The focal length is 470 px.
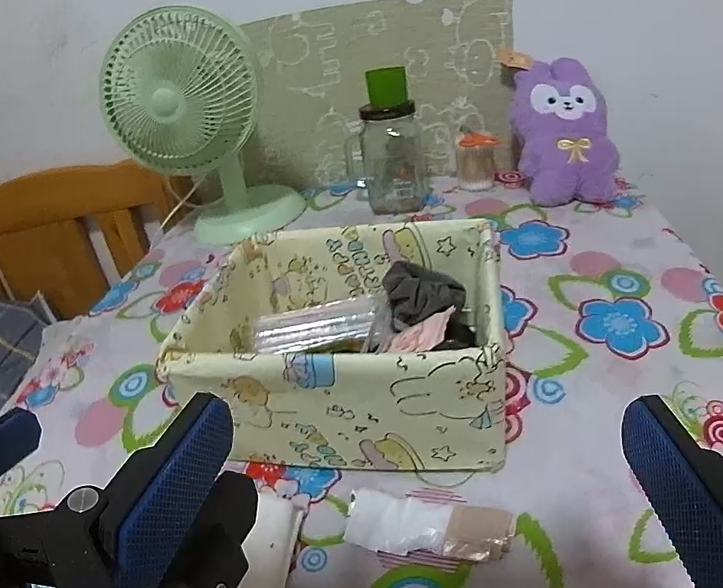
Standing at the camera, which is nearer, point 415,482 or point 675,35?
point 415,482

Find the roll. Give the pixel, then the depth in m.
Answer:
(431, 527), 0.229 m

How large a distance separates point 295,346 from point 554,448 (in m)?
0.187

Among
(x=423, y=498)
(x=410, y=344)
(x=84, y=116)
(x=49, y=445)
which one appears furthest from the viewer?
(x=84, y=116)

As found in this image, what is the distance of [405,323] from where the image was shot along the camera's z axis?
33.8 centimetres

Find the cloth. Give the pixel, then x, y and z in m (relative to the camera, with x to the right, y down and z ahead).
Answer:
[268,567], at (-0.054, 0.146, 0.220)

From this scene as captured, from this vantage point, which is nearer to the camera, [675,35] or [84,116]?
[675,35]

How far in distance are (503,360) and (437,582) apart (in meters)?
0.124

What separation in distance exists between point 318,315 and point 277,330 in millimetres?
32

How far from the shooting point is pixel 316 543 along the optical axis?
0.247 meters

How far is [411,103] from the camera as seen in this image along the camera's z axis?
0.548 metres

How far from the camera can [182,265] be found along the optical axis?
1.941ft

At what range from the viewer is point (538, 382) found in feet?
1.046

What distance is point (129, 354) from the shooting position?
0.440m

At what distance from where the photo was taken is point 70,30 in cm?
65.9

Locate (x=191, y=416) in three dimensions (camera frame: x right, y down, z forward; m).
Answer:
(-0.040, 0.028, 0.102)

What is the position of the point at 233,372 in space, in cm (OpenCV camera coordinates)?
(-6.8, 4.2, 24.3)

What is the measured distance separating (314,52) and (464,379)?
59.9cm

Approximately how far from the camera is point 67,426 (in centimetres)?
35.9
